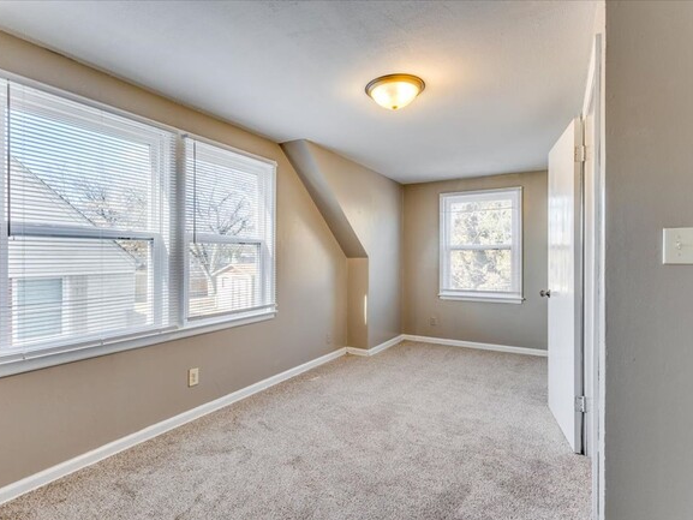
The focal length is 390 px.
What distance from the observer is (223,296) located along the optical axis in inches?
120

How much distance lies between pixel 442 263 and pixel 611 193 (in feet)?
12.6

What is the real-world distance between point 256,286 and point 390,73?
202 cm

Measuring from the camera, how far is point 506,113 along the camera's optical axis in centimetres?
288

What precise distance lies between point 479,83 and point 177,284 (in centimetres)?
235

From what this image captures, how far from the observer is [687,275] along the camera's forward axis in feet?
4.36

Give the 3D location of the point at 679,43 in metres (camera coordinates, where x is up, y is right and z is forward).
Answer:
(0.71, 1.10, 1.32)

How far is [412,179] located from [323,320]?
2219 millimetres

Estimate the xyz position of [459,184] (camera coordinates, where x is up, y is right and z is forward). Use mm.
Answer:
(979, 1454, 5083)

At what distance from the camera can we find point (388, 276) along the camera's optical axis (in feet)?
16.6

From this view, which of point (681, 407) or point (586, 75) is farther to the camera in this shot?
point (586, 75)

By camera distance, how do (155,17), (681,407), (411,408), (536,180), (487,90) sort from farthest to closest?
(536,180) > (411,408) > (487,90) > (155,17) > (681,407)

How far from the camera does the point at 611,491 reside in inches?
54.9

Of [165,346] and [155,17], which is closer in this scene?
[155,17]

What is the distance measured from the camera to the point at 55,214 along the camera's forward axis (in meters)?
1.99

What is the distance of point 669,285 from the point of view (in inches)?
52.9

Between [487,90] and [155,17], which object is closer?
[155,17]

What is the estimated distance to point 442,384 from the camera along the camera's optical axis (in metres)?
3.55

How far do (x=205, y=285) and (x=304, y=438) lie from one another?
4.28 feet

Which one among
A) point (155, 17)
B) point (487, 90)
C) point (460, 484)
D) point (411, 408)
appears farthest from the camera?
point (411, 408)

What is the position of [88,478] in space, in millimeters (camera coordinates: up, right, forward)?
(-1145, -1354, 1993)

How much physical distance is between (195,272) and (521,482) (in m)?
2.39

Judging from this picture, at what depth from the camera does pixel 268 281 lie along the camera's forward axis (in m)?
3.46
